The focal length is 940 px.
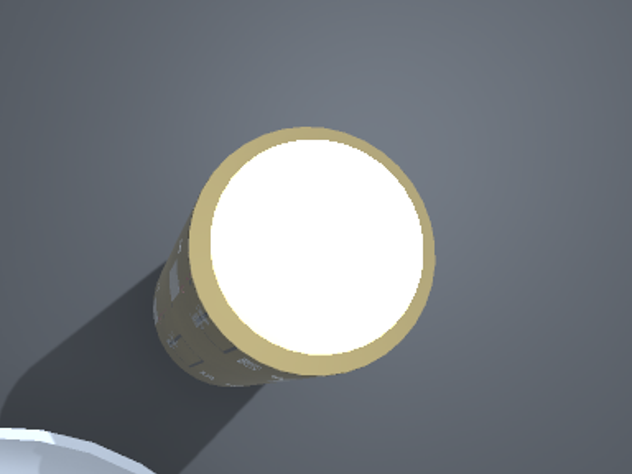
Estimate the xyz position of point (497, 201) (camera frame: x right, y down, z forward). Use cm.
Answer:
(6.6, -1.3, 35.4)

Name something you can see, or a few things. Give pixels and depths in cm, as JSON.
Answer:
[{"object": "can", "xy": [295, 262], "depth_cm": 19.4}]

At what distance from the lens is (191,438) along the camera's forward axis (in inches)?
12.37

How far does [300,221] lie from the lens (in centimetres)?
19.6

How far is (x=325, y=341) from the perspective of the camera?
7.59 inches

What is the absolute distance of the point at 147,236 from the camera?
32.2 centimetres

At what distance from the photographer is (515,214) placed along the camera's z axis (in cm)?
35.4

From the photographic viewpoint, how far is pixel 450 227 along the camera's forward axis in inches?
13.69

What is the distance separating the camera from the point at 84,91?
32.6cm

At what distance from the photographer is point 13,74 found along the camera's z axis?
32.1cm

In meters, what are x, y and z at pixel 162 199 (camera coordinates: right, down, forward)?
(-0.054, -0.013, 0.326)
